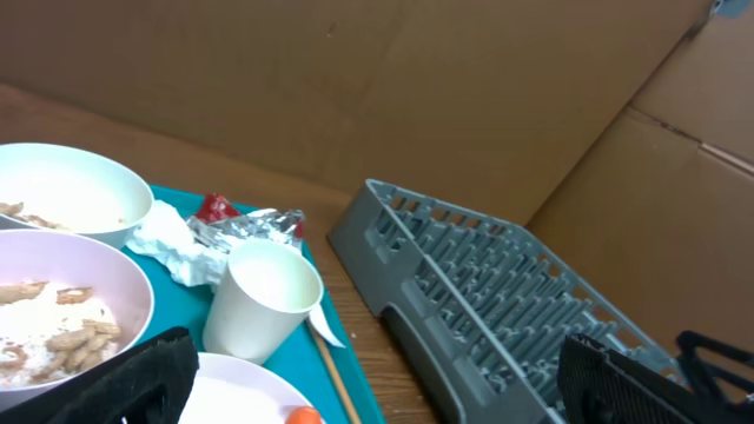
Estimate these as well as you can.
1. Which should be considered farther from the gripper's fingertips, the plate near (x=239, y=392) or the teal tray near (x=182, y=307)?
teal tray
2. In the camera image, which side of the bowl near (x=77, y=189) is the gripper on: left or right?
right
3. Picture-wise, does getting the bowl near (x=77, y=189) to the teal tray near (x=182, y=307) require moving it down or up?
down
